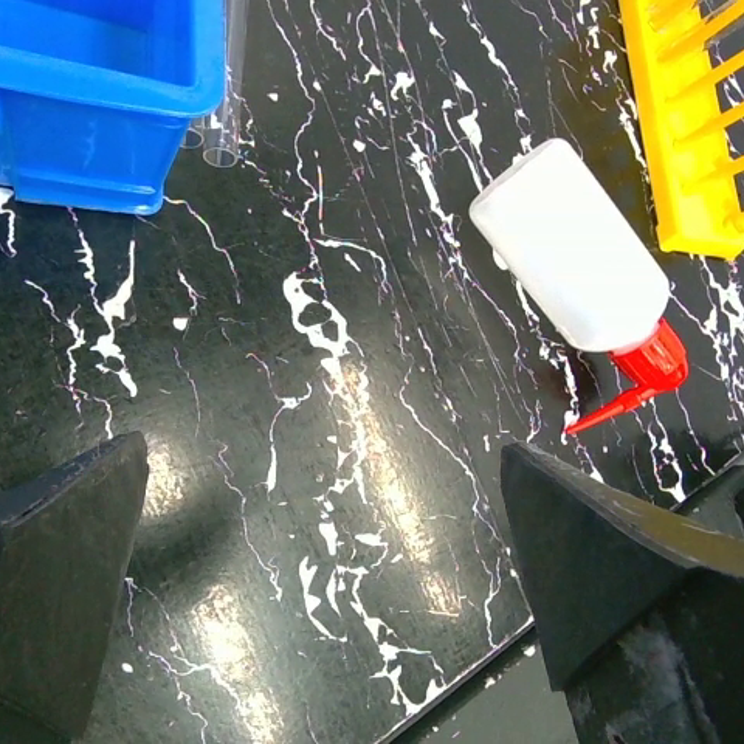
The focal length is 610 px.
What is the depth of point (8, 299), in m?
0.23
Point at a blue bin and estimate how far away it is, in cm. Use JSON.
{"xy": [64, 101], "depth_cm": 17.1}
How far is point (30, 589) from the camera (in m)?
0.09
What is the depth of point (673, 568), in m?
0.08
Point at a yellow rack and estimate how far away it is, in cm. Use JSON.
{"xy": [701, 217], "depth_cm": 40.7}
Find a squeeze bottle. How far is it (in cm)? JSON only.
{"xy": [554, 228], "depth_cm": 29.3}
